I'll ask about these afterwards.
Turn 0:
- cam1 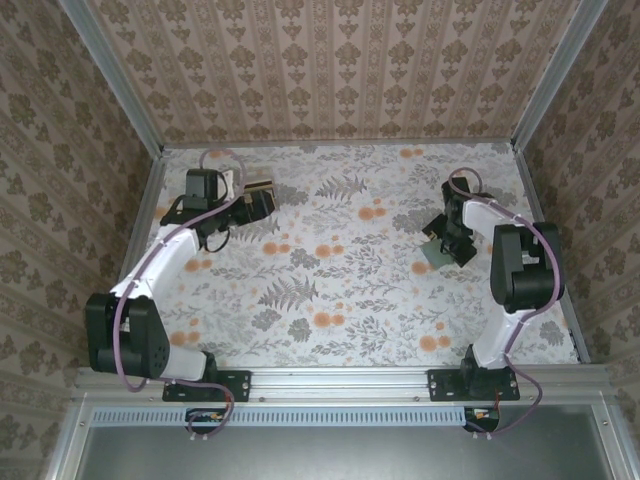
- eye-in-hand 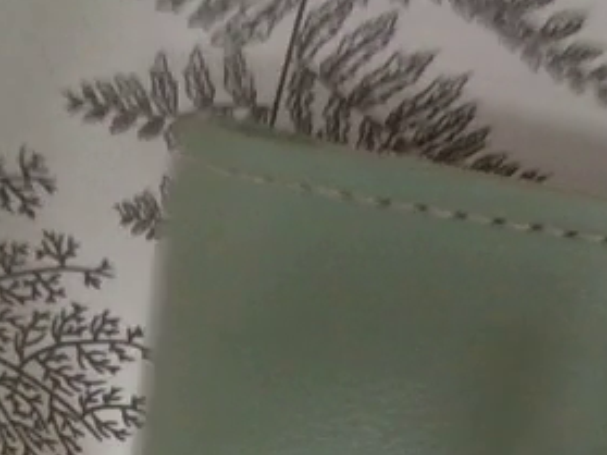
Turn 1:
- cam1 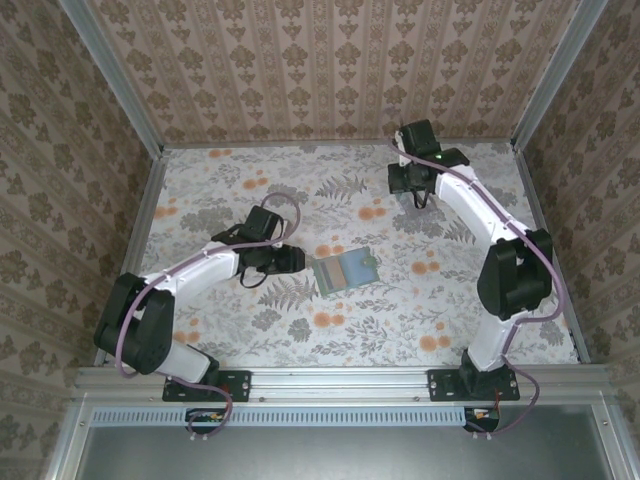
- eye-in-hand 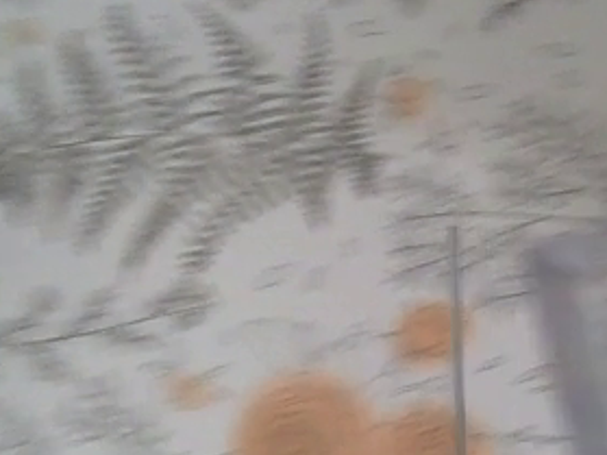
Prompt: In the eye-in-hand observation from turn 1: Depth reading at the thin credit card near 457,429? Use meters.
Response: 0.260 metres

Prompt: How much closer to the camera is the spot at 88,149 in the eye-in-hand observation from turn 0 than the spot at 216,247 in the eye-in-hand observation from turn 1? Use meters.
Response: 0.205 metres

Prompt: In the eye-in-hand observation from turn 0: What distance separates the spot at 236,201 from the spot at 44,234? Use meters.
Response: 0.027 metres

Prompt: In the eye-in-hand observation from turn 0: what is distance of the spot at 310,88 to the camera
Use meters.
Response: 0.086 metres

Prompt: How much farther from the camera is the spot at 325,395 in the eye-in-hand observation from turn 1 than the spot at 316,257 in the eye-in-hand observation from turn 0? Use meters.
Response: 0.196 metres

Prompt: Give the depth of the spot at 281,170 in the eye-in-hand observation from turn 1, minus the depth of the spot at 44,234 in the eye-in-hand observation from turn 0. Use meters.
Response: 0.204 metres

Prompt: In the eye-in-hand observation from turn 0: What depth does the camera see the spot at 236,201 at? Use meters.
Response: 0.080 metres

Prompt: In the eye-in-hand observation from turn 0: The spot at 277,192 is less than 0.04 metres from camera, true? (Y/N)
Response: N

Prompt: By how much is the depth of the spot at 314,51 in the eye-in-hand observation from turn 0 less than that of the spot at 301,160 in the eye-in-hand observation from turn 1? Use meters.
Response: 0.215 metres

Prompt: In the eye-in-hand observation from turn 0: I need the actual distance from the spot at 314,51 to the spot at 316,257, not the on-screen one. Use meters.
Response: 0.021 metres

